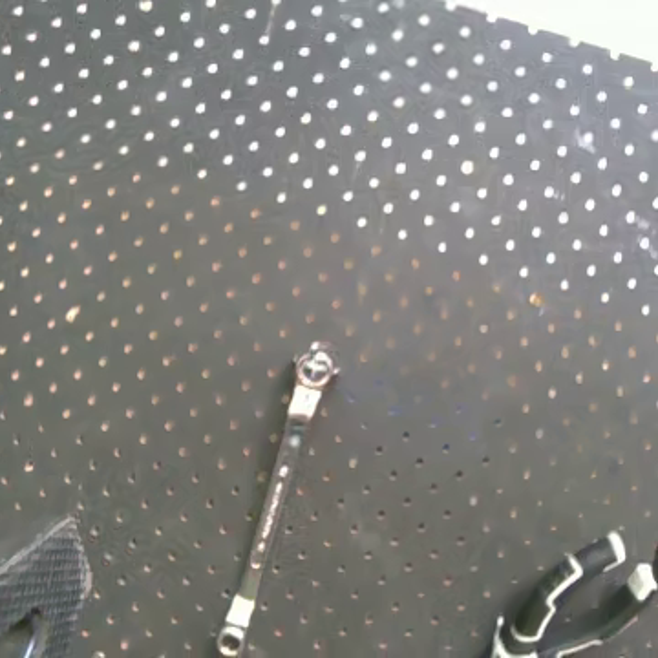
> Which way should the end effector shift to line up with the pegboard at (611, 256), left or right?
right
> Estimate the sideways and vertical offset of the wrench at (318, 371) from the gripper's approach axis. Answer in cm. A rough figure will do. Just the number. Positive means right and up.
[-4, -11]
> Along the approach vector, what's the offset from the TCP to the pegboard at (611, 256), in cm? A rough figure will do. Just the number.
28
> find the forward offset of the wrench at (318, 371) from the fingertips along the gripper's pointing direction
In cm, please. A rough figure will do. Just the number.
23
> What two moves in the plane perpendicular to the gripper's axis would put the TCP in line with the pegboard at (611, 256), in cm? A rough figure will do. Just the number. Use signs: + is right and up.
[14, -5]
